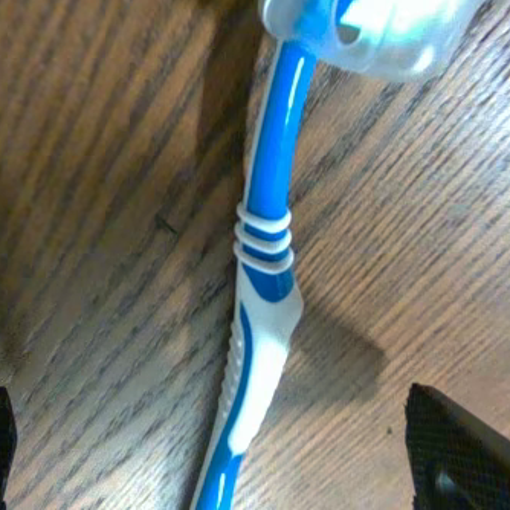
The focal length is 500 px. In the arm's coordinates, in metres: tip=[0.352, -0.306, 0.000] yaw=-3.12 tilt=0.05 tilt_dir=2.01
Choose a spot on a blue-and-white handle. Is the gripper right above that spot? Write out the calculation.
Blue-and-white handle: pixel (269, 296)
Going straight down, the gripper lands at: (197, 384)
Error right in the image ≈ 0.012 m
Error up in the image ≈ 0.027 m
Image right, in the arm's axes = (cos(yaw), sin(yaw)) = (cos(-3.12), sin(-3.12)) = (-1.000, -0.022)
Image up, in the arm's axes = (-sin(yaw), cos(yaw)) = (0.022, -1.000)
Move = error right × image right + error up × image up = 0.012 × (-1.000, -0.022) + 0.027 × (0.022, -1.000) = (-0.011, -0.027) m
Goal = tip + move = (0.352, -0.306) + (-0.011, -0.027) = (0.341, -0.333) m
Length of the move = √((-0.011)² + (-0.027)²) = 0.029 m
Lined up (within 0.02 m)? 0.029 ≥ 0.02, so no
